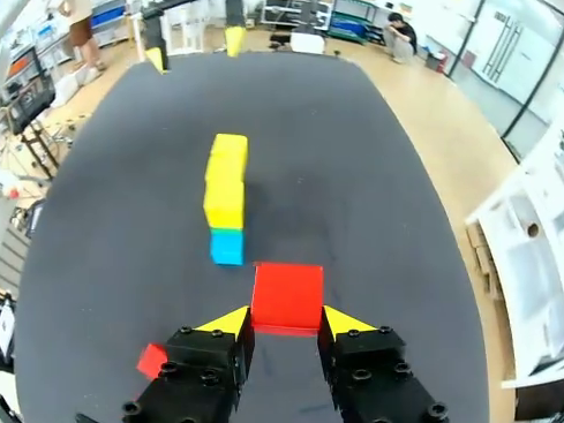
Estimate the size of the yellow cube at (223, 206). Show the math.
Actual size ≈ 4.1 cm
Opposite edges: (223, 181), (223, 228)
Size in pixels = 228 − 181 = 47 px
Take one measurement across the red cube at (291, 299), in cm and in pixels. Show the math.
Actual size ≈ 3.0 cm
Opposite edges: (252, 297), (322, 301)
Size in pixels = √((322 − 252)² + (301 − 297)²) = 70 px
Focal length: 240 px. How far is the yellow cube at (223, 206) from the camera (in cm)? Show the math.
Depth = focal length × actual size / size in pixels = 240 × 4.1 / 47 = 20.9 cm
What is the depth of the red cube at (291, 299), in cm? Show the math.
Depth = focal length × actual size / size in pixels = 240 × 3.0 / 70 = 10.3 cm
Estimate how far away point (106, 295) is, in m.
0.21
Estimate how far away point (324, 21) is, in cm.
259.4
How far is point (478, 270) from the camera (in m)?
1.19
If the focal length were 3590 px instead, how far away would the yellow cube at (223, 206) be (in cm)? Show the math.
Depth = focal length × actual size / size in pixels = 3590 × 4.1 / 47 = 313.2 cm
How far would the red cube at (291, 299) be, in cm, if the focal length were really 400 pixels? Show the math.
Depth = focal length × actual size / size in pixels = 400 × 3.0 / 70 = 17.1 cm
